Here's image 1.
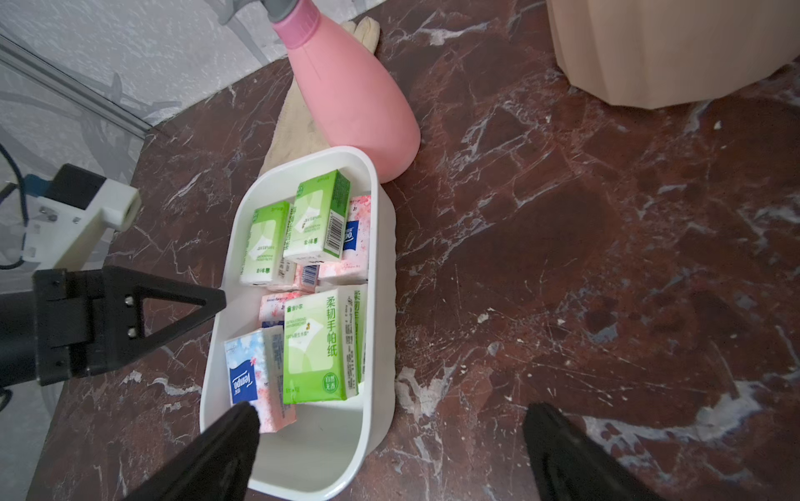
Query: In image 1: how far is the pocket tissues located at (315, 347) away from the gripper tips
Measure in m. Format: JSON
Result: {"value_m": 0.125}
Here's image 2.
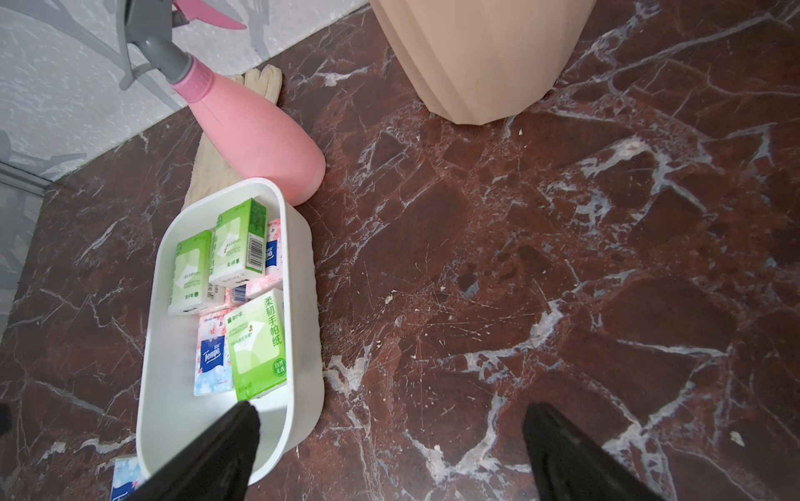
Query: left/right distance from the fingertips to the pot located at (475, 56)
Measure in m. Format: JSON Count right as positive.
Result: {"right_m": 0.059}
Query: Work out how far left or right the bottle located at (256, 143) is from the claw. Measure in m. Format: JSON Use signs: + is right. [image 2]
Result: {"right_m": -0.130}
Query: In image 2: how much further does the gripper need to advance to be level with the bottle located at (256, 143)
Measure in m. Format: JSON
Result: {"value_m": 0.218}
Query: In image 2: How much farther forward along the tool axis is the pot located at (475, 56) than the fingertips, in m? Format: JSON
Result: {"value_m": 0.178}
